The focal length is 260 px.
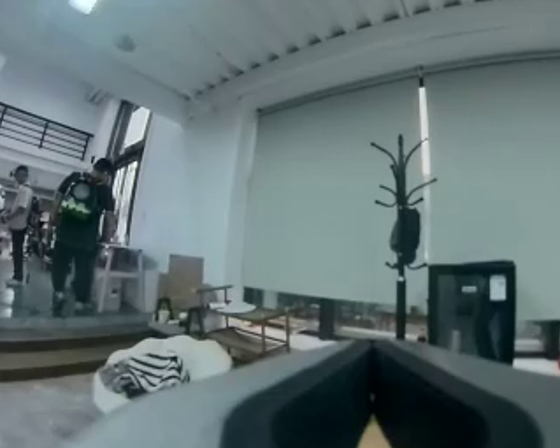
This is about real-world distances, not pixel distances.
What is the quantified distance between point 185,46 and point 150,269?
2.60 meters

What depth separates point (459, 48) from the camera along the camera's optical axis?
4.556 feet

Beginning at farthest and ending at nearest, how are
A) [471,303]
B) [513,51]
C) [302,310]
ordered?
[302,310] > [513,51] > [471,303]

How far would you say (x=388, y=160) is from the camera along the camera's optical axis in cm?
179.1

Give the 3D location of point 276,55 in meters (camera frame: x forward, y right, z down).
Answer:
(2.253, -0.106, -1.558)

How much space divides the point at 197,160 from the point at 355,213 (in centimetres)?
197.3

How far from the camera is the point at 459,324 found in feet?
2.99

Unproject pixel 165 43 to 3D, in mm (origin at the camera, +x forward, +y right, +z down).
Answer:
(2191, -1144, -1611)

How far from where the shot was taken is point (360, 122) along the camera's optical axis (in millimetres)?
1980

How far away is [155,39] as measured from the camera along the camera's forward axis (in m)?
2.15

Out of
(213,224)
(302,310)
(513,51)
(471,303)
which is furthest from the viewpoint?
(213,224)

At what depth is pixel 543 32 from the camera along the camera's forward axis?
0.93m

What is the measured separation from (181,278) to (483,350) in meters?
2.79

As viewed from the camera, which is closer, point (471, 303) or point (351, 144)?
point (471, 303)

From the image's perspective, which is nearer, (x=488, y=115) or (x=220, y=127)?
(x=488, y=115)

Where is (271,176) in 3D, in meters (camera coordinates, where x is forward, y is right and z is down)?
(2.531, -0.090, -0.446)

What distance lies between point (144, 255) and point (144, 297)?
2.278 ft

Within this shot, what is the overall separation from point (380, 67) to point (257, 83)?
118.2cm

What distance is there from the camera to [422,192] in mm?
1609

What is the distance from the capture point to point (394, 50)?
1.63 metres

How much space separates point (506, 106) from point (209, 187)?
2.73m

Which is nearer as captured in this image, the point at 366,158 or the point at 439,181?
the point at 439,181

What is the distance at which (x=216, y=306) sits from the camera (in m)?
2.00
